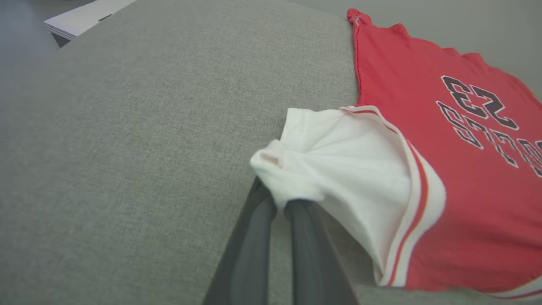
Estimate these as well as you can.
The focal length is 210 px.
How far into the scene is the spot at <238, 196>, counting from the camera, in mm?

I'd say 139 millimeters.

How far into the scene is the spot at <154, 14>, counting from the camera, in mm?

I'd say 256 millimeters.

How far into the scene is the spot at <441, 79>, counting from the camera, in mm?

I'd say 263 millimeters.

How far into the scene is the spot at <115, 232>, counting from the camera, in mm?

I'd say 119 millimeters.

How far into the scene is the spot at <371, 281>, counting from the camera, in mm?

I'd say 129 millimeters.

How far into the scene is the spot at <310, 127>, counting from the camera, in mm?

I'd say 165 millimeters.

